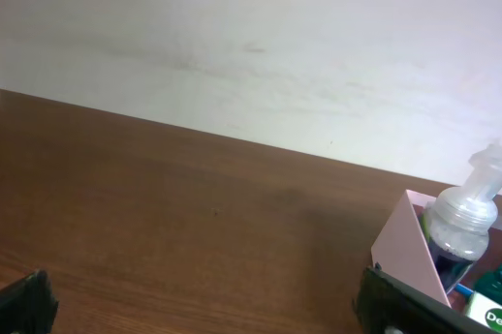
To line up with the teal bottle near 496,285, the gripper must shift right.
The spray bottle near 457,219 lies to the gripper's right.
Looking down the gripper's axis, the fingertips are behind the teal bottle near 496,285 by 18 centimeters.
In the pointing direction, the distance still to close between the jaws and the spray bottle near 457,219 is 16 centimeters.
